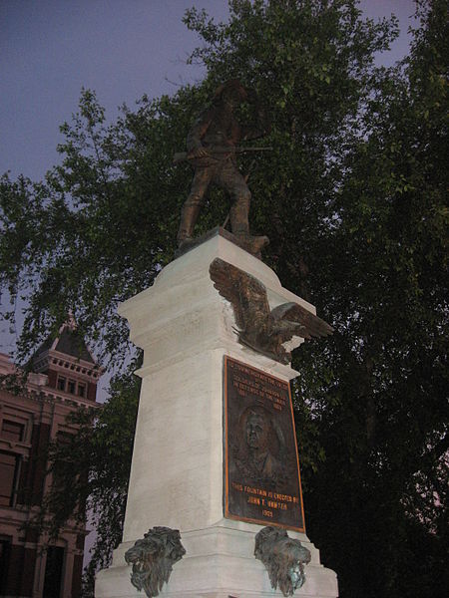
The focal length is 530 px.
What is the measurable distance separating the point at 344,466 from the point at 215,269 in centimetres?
939

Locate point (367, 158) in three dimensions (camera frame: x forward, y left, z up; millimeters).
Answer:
(11727, -3167, 3101)

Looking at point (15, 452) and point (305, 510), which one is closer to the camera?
point (305, 510)

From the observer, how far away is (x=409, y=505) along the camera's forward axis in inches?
480

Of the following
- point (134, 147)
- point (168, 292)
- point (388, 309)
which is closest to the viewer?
point (168, 292)

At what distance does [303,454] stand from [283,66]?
890 centimetres

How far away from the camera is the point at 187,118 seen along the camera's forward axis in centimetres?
1347

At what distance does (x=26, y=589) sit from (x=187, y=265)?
33.5 m

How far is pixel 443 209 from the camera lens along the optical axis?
10.7 metres

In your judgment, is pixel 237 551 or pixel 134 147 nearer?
pixel 237 551

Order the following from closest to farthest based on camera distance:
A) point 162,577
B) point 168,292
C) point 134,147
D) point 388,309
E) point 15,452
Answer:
point 162,577 < point 168,292 < point 388,309 < point 134,147 < point 15,452

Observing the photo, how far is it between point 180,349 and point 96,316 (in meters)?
8.73

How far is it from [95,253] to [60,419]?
1071 inches

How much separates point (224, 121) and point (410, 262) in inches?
227

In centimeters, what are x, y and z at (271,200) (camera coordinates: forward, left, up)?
(1312, -117, 243)

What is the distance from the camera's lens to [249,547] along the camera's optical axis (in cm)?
423

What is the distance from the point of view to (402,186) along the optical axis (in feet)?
38.8

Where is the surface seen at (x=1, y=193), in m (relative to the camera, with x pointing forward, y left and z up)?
(15.48, 6.51, 3.07)

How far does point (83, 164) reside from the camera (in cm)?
1524

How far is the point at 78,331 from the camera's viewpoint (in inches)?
565

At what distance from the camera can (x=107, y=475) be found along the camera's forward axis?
55.2 feet

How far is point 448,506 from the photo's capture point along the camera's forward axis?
12.6 m

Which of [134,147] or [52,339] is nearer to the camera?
[52,339]
